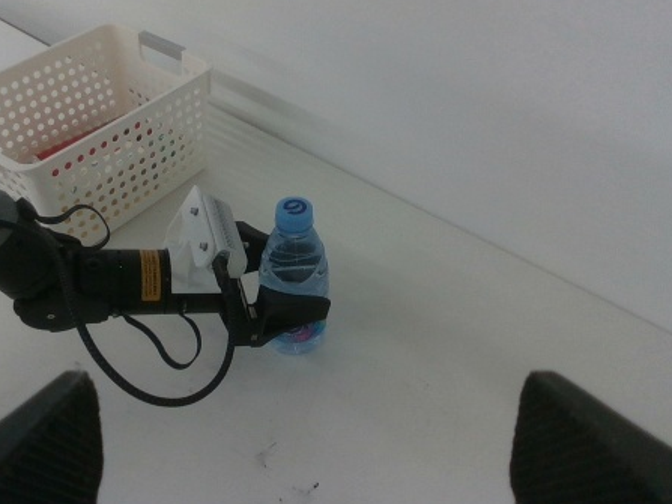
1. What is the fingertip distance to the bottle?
About 44.1 centimetres.
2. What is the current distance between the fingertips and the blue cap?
Roughly 43.1 centimetres.
